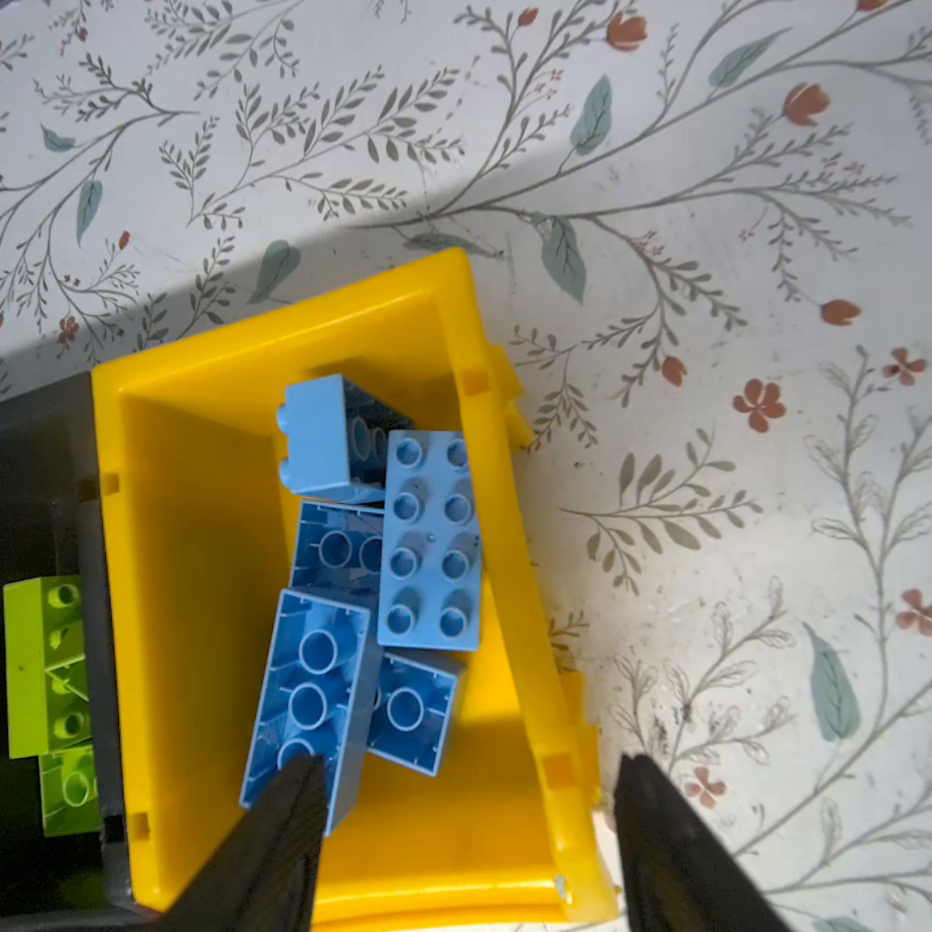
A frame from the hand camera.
To wedge a folded napkin into the gap between the green brick near [43, 605] and the blue brick near [431, 551], which side of the green brick near [43, 605] should it go against, from the camera's view: right or left?
a) right b) left
Answer: a) right
Is the green brick near [43, 605]'s center x pixel coordinate less than the blue brick near [431, 551]'s?
a) yes b) no
Answer: a) yes
